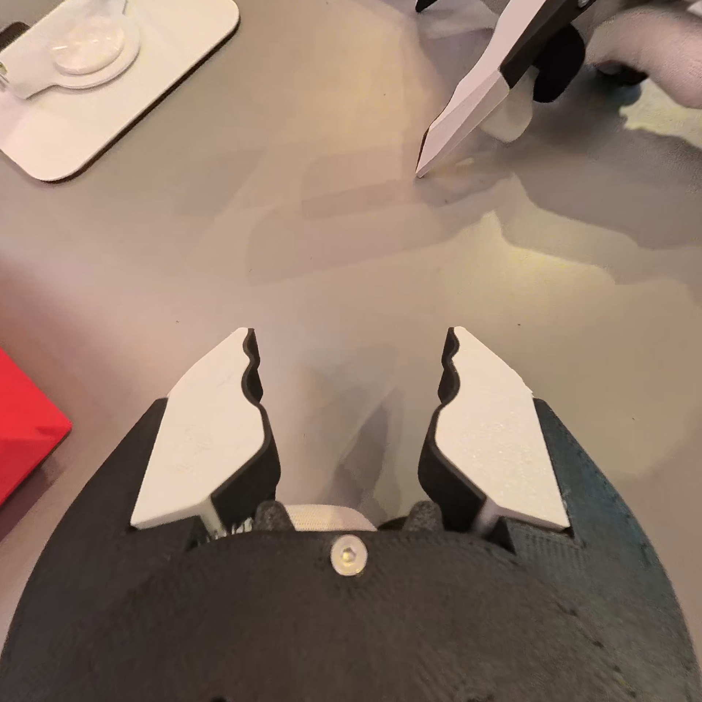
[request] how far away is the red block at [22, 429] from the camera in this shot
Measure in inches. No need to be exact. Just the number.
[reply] 6
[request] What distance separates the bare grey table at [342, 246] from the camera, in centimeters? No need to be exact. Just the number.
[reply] 20
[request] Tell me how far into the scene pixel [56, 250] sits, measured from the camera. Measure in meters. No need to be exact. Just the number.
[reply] 0.22
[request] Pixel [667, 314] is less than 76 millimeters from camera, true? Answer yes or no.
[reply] No
